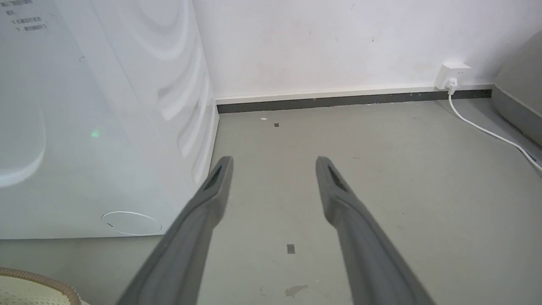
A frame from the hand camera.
Is the spot at pixel (105, 63) in excess of 5 inches from the lens? yes
What's the camera's distance to the wall socket, in inches? Number only. Don't guess: give "None" if it isn't shown. 28.8
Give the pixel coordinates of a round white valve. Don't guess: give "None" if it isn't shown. None
If I'm looking through this camera, how far away is the spot at pixel (402, 195), in inches? Number only. 21.5
